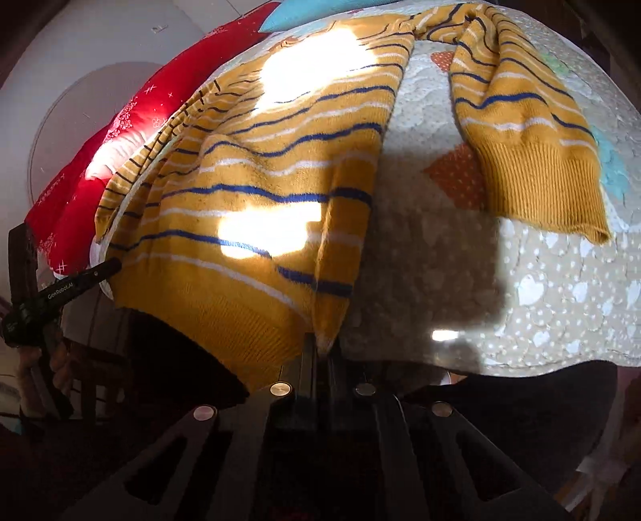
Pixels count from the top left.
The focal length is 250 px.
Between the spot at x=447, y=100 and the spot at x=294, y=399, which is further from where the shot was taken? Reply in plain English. It would be the spot at x=447, y=100.
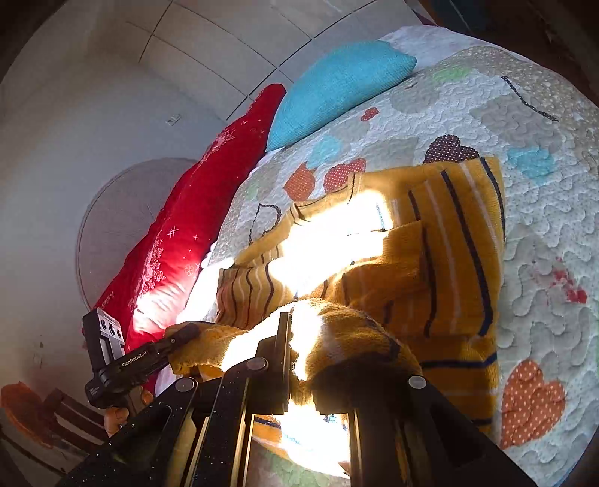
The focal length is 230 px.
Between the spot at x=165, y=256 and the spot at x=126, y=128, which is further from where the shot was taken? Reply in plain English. It would be the spot at x=126, y=128.
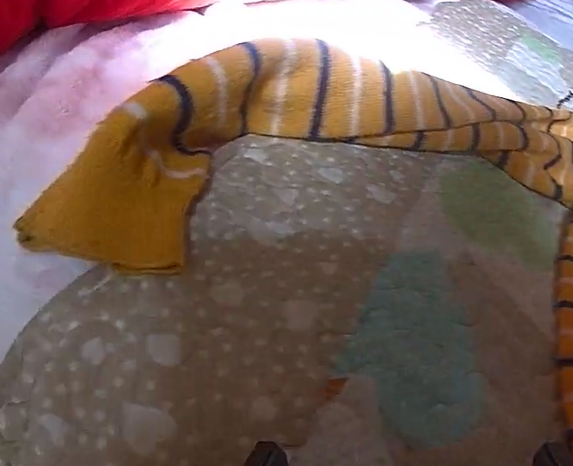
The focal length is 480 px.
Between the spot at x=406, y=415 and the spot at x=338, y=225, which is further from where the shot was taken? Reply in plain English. It would be the spot at x=338, y=225.
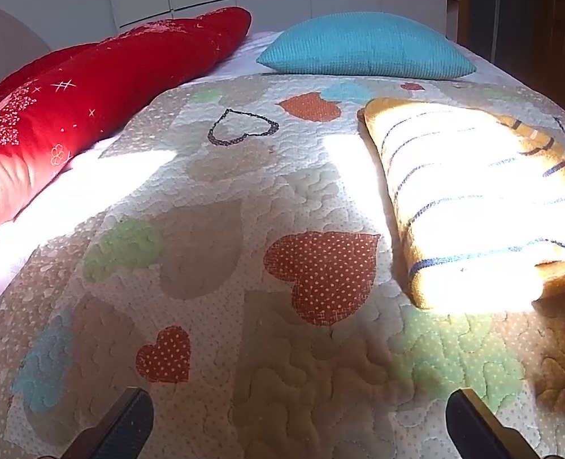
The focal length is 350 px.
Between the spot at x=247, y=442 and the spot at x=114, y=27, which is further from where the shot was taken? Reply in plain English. It would be the spot at x=114, y=27.
